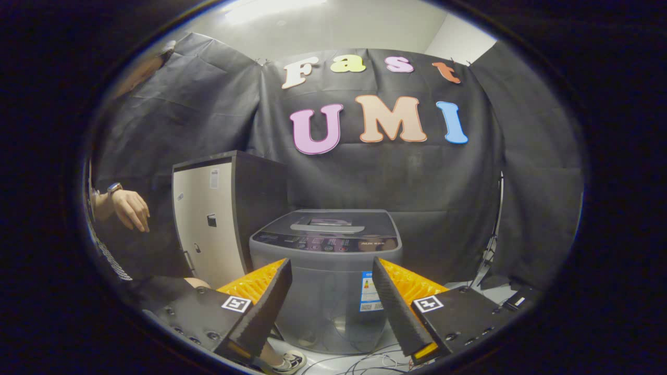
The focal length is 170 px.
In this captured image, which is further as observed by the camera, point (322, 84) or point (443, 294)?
point (322, 84)

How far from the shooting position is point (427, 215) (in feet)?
2.35

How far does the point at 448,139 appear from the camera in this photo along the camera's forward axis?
683mm

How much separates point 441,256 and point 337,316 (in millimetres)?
673

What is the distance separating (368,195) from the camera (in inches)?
29.79

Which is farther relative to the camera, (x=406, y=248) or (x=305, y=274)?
(x=406, y=248)

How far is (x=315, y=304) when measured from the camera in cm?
31.4

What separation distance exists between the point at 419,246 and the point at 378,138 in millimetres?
622

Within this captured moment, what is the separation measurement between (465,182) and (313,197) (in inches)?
30.17

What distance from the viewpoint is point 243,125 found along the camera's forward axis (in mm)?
758

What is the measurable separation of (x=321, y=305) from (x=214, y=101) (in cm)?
109.0

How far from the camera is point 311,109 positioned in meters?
0.79

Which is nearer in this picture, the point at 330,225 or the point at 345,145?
the point at 330,225

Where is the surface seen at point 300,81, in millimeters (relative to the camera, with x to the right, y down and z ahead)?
(-216, -775, 793)

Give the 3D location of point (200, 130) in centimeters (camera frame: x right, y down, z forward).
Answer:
(-65.4, -35.0, 57.2)

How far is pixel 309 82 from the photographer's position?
785mm

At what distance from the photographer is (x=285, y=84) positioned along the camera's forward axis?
31.87 inches
